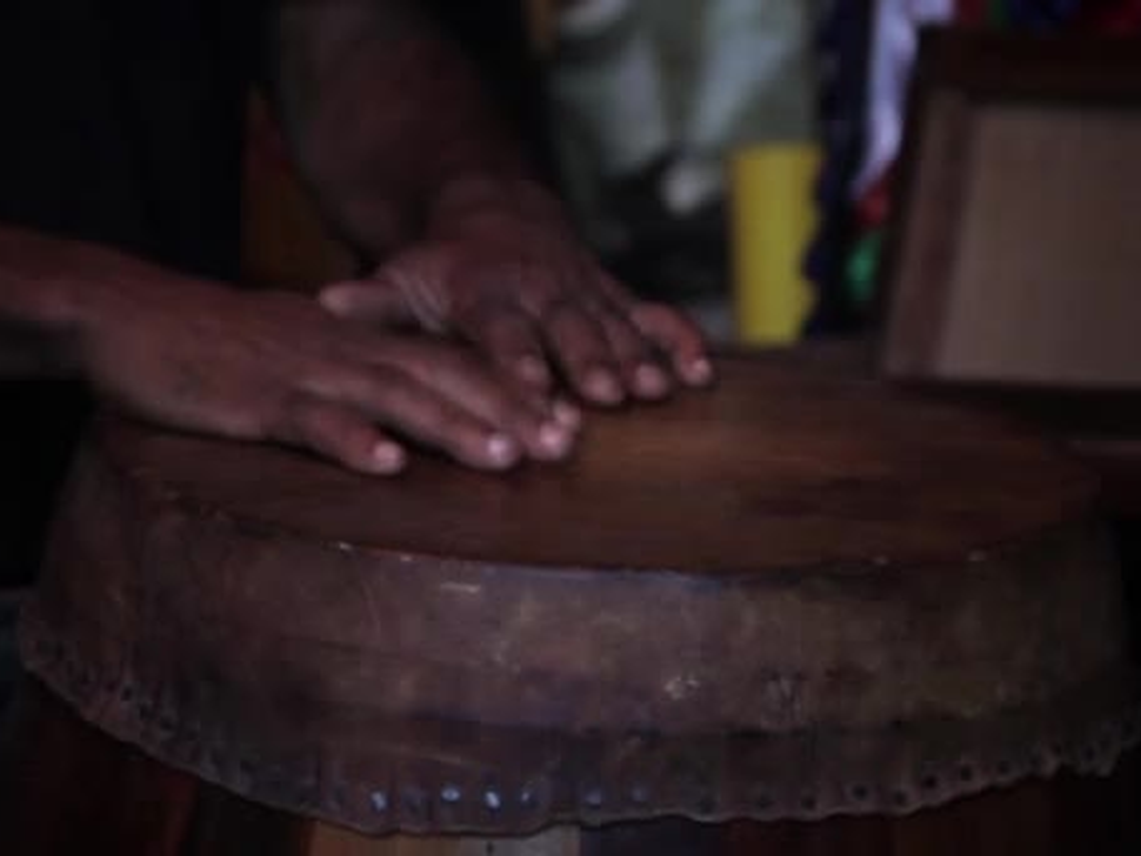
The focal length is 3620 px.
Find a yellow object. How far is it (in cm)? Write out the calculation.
Pixel: (771, 239)
Opposite edges: (766, 344), (776, 143)
Size in the image = √((776 - 766)² + (344 - 143)²) = 201 px
True size ≈ 12.0 cm
Distance from the camera = focal length · true size / size in the image = 3620 · 12.0 / 201 = 216.1 cm
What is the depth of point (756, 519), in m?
0.98
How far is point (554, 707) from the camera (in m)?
0.94
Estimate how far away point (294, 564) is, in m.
0.95
